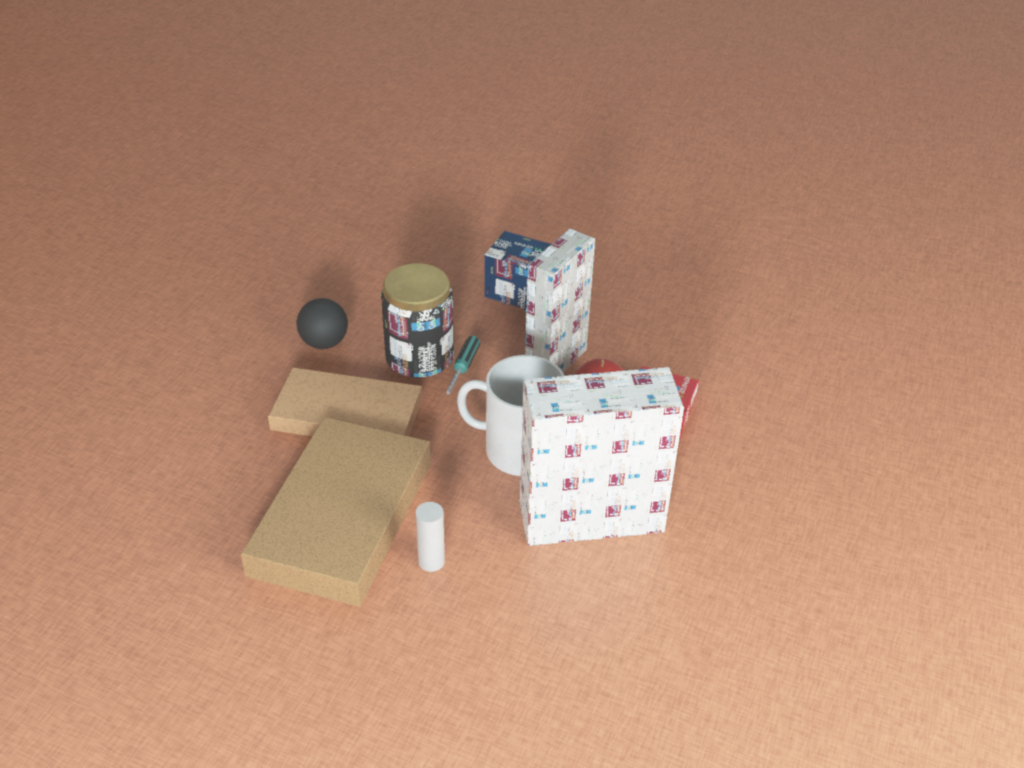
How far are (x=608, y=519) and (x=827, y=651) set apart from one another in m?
0.268

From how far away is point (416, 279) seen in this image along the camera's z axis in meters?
1.500

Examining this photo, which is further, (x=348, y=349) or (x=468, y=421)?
(x=348, y=349)

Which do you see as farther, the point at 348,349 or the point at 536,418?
the point at 348,349

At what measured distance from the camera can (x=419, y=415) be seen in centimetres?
149.9

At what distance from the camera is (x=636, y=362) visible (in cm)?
158.0

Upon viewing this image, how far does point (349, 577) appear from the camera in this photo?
1260 mm

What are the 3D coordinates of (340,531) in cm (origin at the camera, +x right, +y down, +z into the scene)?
(-18.5, 15.9, 130.6)

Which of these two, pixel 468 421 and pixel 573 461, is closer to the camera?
pixel 573 461

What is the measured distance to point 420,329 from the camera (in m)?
1.490

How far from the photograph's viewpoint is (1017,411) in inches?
59.97

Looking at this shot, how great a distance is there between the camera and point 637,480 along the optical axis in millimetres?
1299

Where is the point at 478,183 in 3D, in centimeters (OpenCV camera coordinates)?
(-5.2, -31.3, 188.7)

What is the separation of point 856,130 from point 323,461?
114.3 centimetres

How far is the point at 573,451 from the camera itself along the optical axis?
1.255 meters

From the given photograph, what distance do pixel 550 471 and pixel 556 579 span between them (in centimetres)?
12.8

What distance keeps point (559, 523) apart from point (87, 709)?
51.7cm
